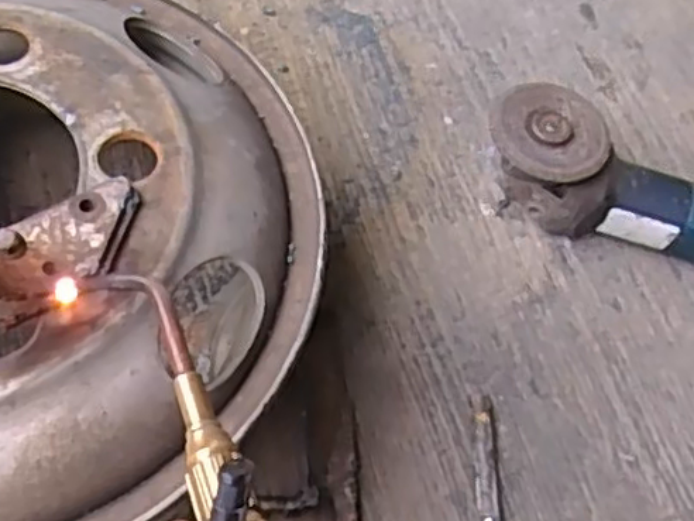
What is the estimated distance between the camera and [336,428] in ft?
2.135

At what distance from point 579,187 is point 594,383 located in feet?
0.504

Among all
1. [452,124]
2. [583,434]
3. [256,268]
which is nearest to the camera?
[256,268]

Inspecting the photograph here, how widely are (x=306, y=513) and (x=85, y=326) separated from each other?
0.816 feet

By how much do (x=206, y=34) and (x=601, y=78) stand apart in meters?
0.434

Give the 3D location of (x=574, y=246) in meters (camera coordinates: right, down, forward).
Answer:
(0.193, -0.013, 0.766)

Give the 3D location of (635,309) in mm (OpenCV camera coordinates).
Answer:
(235, 40, 741)

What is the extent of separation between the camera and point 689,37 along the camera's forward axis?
0.910 metres

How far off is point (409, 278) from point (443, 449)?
0.142m

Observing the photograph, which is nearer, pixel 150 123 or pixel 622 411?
pixel 150 123

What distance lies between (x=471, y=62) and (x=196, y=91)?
1.270ft

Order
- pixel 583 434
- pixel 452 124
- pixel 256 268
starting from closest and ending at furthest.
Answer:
pixel 256 268 < pixel 583 434 < pixel 452 124

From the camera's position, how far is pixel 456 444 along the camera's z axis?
26.16 inches

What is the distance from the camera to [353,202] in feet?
2.477

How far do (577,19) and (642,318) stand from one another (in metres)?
0.336

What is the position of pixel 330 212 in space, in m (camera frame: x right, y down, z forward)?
(-0.015, -0.042, 0.751)

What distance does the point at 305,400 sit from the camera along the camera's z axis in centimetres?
65.9

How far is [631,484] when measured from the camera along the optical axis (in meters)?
0.668

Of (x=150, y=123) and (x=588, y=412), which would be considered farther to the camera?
(x=588, y=412)

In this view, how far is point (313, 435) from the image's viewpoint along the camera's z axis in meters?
0.647

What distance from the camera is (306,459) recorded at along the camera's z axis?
63.7 cm

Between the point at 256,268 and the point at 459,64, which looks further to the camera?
the point at 459,64

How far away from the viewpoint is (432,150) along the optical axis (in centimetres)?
79.9
